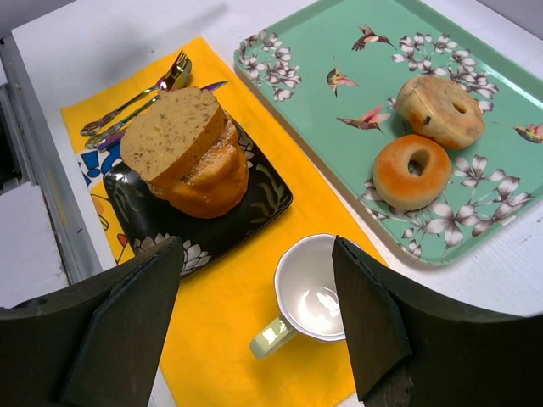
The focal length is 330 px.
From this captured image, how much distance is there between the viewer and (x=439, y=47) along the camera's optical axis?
0.500 meters

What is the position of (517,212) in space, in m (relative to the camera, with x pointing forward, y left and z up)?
(0.369, -0.277, -0.004)

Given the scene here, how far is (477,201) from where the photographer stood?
1.279ft

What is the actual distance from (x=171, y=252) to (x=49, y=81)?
23.98 inches

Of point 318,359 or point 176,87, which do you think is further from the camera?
point 176,87

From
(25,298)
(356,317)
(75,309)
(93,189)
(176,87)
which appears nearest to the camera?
(75,309)

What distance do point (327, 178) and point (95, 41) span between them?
0.509 m

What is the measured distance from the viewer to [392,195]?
1.229 ft

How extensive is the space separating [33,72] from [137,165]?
440 mm

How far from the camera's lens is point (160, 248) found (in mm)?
121

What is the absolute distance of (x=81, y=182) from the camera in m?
0.468

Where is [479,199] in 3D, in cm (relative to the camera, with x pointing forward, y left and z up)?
(39.0, -24.7, 1.0)

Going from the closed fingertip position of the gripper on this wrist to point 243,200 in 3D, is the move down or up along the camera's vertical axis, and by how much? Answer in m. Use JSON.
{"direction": "up", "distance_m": 0.027}

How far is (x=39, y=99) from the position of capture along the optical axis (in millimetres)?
554

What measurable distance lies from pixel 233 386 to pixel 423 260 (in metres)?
0.239

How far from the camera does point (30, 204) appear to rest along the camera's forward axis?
0.457 meters

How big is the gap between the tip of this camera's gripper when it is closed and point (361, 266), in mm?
55

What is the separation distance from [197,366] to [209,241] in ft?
0.447

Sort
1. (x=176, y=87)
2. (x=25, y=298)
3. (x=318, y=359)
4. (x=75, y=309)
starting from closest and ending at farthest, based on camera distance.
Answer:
(x=75, y=309)
(x=318, y=359)
(x=25, y=298)
(x=176, y=87)

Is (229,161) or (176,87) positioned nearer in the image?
(229,161)

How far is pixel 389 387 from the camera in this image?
0.084 metres

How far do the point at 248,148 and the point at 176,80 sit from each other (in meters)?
0.178

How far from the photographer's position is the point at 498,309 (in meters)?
0.341

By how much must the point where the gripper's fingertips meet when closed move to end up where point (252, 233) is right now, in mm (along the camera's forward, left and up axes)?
(235, 16, -12)

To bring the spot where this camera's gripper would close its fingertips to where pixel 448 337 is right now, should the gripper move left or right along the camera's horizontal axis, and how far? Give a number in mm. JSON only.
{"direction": "right", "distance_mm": 37}

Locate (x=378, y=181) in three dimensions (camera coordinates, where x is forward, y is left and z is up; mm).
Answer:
(386, -124, 32)

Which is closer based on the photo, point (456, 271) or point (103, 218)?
point (456, 271)
